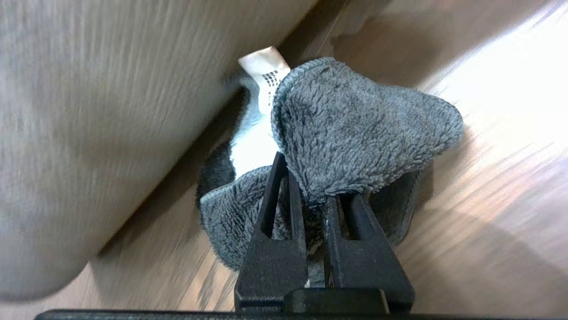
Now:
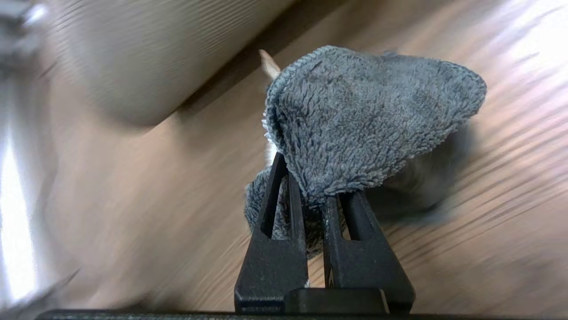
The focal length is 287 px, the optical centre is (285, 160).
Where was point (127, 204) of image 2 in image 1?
out of view
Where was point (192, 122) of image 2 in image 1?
[108, 271]
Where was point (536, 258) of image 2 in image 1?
out of view
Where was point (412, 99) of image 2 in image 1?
moved
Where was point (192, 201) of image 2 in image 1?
out of view
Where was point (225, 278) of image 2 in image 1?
out of view
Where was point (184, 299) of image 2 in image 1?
out of view
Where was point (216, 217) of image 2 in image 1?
out of view
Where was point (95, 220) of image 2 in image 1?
out of view
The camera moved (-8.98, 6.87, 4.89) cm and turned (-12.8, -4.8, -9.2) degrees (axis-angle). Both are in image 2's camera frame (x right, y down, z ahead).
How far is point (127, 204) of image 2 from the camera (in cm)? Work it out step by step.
In image 1: out of view, so can't triangulate
Depth: about 47.0 cm
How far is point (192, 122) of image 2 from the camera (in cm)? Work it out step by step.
In image 1: (108, 271)
Lens distortion: small
Corrected for the turn = (108, 271) rotated by (12.8, 4.8, 9.2) degrees = (138, 174)
Parallax in x = 138 - 192 = -54 px
Pixels from centre = 138 - 285 = -147 px
Depth = (focal length * move right - pixels from centre * move ahead) / parallax = (287 * (-8.98) - (-147) * 4.89) / (-54) = (-2577.26 - (-718.83)) / (-54) = -1858.43 / (-54) = 34.4 cm
